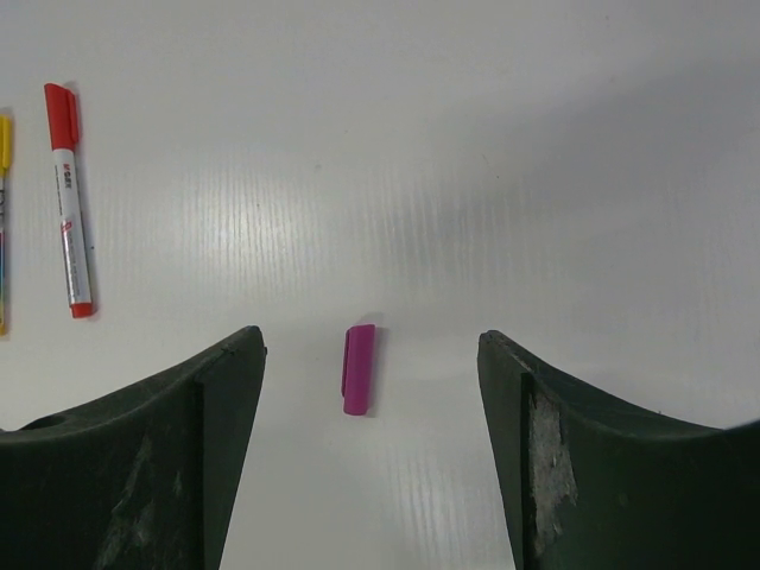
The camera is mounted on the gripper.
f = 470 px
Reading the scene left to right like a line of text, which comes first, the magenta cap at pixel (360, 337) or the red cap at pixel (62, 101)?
The red cap.

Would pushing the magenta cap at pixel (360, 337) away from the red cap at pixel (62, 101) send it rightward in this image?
Yes.

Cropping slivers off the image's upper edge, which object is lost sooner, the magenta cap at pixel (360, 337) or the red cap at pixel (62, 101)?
The red cap.

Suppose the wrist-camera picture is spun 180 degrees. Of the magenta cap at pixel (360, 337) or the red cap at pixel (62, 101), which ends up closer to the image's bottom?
The red cap.

